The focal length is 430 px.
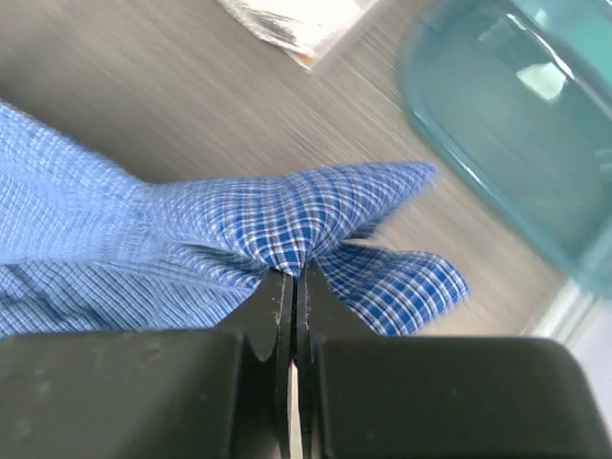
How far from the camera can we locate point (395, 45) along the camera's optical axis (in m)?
0.485

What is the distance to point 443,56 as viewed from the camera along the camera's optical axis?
0.490 metres

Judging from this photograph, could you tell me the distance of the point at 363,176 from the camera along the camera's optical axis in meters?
0.177

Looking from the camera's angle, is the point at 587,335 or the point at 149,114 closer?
the point at 149,114

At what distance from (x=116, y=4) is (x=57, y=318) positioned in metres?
0.328

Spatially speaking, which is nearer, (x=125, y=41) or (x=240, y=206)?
(x=240, y=206)

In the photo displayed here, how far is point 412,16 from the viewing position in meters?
0.489

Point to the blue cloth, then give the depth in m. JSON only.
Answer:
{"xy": [282, 217], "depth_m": 0.149}

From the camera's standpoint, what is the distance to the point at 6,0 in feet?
1.412

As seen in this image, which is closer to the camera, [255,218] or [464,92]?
[255,218]

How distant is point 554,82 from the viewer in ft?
1.667

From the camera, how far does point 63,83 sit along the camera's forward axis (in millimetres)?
436

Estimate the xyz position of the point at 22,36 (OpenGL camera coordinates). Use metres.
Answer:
(-0.293, 0.199, -0.432)

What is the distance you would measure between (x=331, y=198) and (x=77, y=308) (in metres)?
0.350

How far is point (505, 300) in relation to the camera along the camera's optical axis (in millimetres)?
492

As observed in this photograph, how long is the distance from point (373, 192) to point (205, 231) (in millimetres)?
70

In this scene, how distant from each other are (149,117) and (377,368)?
0.466 meters

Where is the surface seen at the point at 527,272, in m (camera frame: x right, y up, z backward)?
(0.256, -0.049, -0.497)
